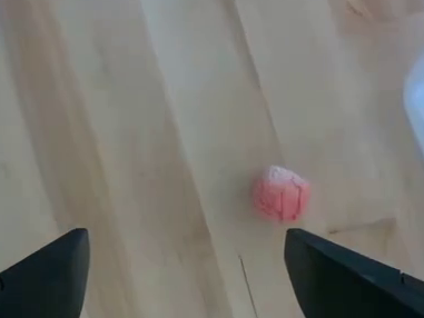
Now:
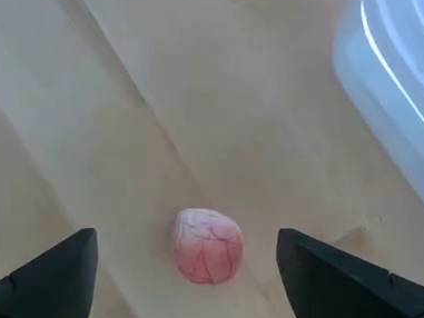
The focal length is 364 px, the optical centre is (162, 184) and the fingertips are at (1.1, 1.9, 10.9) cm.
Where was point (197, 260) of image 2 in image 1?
[277, 196]
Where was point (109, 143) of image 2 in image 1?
[229, 108]
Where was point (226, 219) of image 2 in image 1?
[300, 178]
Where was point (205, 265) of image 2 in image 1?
[282, 201]
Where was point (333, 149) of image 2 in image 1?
[387, 155]
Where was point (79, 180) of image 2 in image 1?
[201, 128]
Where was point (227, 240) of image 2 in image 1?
[301, 188]
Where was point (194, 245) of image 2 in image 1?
[278, 185]
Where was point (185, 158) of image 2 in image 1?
[280, 131]
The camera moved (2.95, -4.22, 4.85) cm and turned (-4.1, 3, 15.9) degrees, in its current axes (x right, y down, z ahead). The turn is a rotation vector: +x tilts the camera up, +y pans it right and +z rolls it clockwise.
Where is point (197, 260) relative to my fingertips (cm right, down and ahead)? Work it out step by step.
Same point in image 1: (277, 196)
Lens distortion: small
Corrected for the turn = (277, 196) rotated by (4.1, -3, -15.9) degrees = (252, 141)
Shift in y = 141 - 260 = -119 px
Pixels from centre = 141 - 184 = -43 px
Depth = (focal length * move down - pixels from centre * move ahead) / shift = (364 * (-4.22) - (-43) * 4.85) / (-119) = (-1536.08 - (-208.55)) / (-119) = -1327.53 / (-119) = 11.2 cm
Right of the camera = (x - centre x) * depth / focal length = (197 - 162) * 11.2 / 364 = 1.1 cm
Down from the camera = (y - centre y) * depth / focal length = (260 - 184) * 11.2 / 364 = 2.3 cm
From the fingertips = (right, down, depth) - fingertips = (1.1, 2.3, 11.2) - (1.1, 1.9, 10.9) = (0.0, 0.4, 0.3) cm
If I closed now, would that point be between the fingertips? yes
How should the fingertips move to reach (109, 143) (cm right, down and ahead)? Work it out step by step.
Same point in image 1: (229, 108)
Lens distortion: small
Corrected for the turn = (229, 108) rotated by (4.1, -3, -15.9) degrees = (184, 68)
Shift in x = 184 - 109 = 75 px
Pixels from centre = 184 - 162 = 22 px
Depth = (focal length * move right - pixels from centre * move ahead) / shift = (364 * 2.95 - 22 * 4.85) / 75 = (1073.8 - 106.7) / 75 = 967.1 / 75 = 12.9 cm
Right of the camera = (x - centre x) * depth / focal length = (109 - 162) * 12.9 / 364 = -1.9 cm
Down from the camera = (y - centre y) * depth / focal length = (143 - 184) * 12.9 / 364 = -1.5 cm
From the fingertips = (right, down, depth) - fingertips = (-1.9, -1.5, 12.9) - (1.1, 1.9, 10.9) = (-3.0, -3.4, 2.0) cm
If I closed now, would that point be between the fingertips? no
